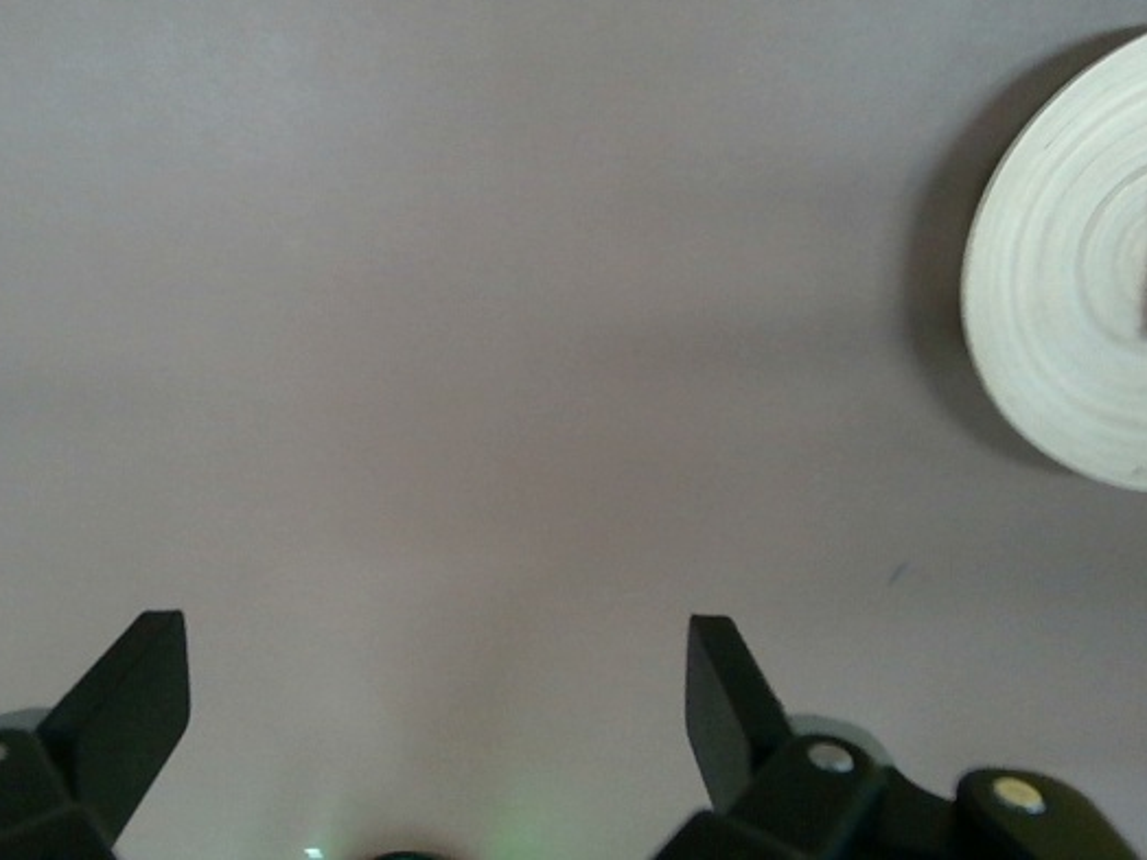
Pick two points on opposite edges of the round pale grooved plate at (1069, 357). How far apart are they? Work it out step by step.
Physical span ≈ 24.8 cm
Edges: (1072, 82), (1072, 467)
Span in pixels = 467 - 82 = 385 px
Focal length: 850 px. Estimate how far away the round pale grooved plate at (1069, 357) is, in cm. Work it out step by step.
Depth = focal length · physical span / span in pixels = 850 · 24.8 / 385 = 54.8 cm
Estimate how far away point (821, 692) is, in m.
0.650
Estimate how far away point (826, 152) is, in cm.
54.9
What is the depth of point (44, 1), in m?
0.542
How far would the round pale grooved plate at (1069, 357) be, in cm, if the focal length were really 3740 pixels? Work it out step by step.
Depth = focal length · physical span / span in pixels = 3740 · 24.8 / 385 = 240.9 cm
